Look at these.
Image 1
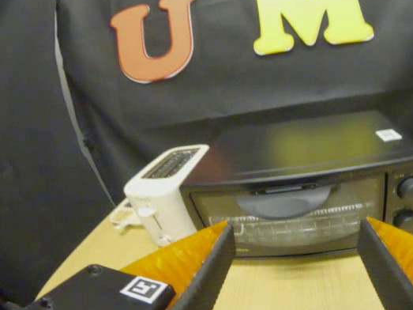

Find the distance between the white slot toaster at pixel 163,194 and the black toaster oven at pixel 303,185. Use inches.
9.0 inches.
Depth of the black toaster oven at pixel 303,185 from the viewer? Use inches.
11.1 inches.
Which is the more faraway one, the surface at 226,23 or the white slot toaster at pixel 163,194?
The surface at 226,23.
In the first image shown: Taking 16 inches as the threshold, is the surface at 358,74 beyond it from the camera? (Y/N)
Y.
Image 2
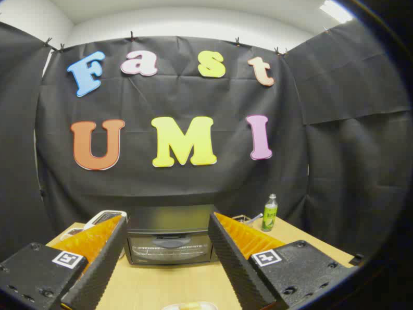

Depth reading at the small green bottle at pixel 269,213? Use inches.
27.5 inches.
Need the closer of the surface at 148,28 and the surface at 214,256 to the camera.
The surface at 214,256.
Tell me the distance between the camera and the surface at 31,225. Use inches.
18.5 inches.
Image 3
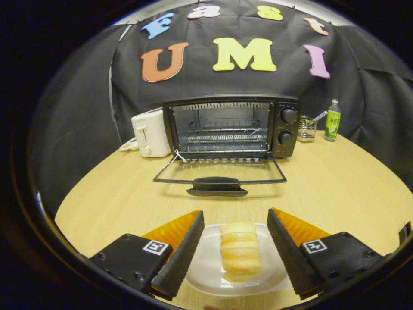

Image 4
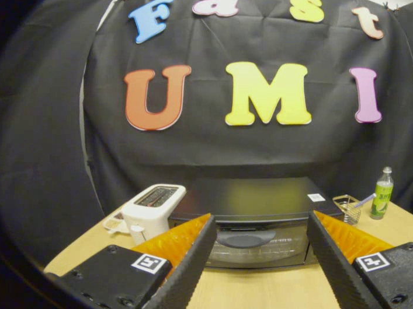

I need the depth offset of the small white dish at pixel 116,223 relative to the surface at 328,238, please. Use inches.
18.9 inches.
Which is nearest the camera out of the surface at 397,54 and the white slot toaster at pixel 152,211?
The white slot toaster at pixel 152,211.
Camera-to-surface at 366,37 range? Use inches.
22.2 inches.
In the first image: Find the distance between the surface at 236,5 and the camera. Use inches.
25.3 inches.
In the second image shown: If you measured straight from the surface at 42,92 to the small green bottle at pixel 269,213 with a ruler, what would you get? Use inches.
59.1 inches.
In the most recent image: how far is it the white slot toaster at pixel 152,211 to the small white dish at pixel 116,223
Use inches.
10.9 inches.
